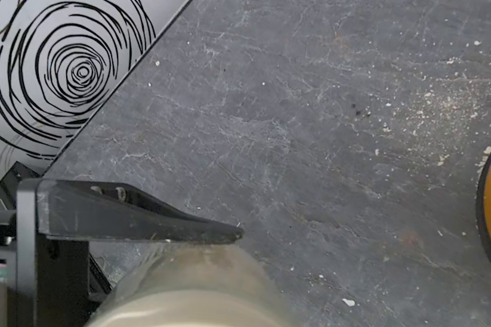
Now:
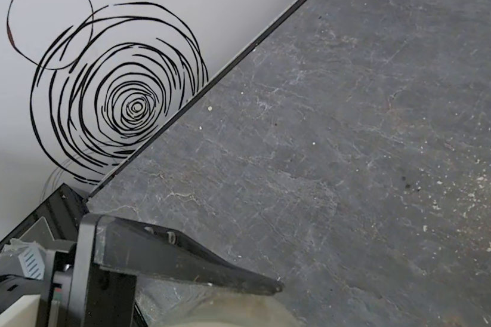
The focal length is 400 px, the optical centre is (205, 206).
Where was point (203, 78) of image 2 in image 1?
[149, 34]
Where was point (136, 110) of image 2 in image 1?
[83, 76]
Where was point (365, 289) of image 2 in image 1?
[323, 221]
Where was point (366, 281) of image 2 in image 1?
[323, 213]
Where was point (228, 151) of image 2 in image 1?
[179, 104]
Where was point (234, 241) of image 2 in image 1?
[192, 194]
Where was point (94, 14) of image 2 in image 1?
out of view
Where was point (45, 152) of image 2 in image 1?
out of view
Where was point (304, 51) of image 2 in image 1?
out of view
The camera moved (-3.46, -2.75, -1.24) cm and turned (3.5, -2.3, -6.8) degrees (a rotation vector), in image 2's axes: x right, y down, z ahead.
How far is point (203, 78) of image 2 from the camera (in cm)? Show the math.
Same point in image 1: (149, 34)
Lens distortion: small, but non-square pixels can throw off triangulation
Depth: about 75.0 cm
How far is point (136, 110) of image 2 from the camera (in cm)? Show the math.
Same point in image 1: (83, 76)
Lens distortion: small, but non-square pixels can throw off triangulation
Depth: about 71.8 cm
